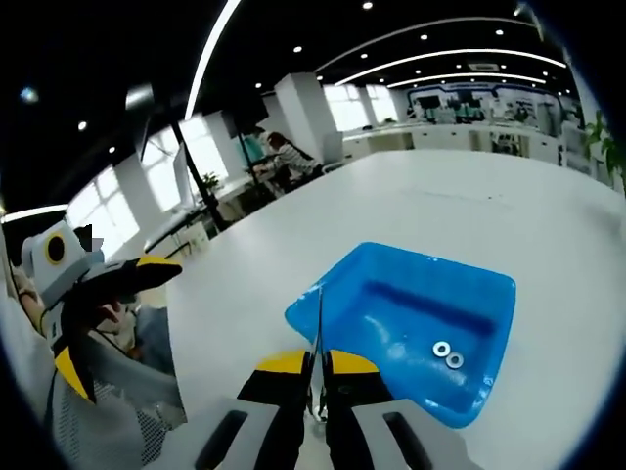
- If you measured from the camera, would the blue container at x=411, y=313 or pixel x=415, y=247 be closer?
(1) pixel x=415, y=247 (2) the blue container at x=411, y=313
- (2) the blue container at x=411, y=313
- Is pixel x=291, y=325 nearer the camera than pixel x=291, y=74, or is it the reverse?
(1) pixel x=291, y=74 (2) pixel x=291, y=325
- (2) pixel x=291, y=325
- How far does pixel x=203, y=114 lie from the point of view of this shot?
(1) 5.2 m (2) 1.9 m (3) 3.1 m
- (3) 3.1 m
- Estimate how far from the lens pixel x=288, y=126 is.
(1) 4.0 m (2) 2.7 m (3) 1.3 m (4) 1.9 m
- (1) 4.0 m
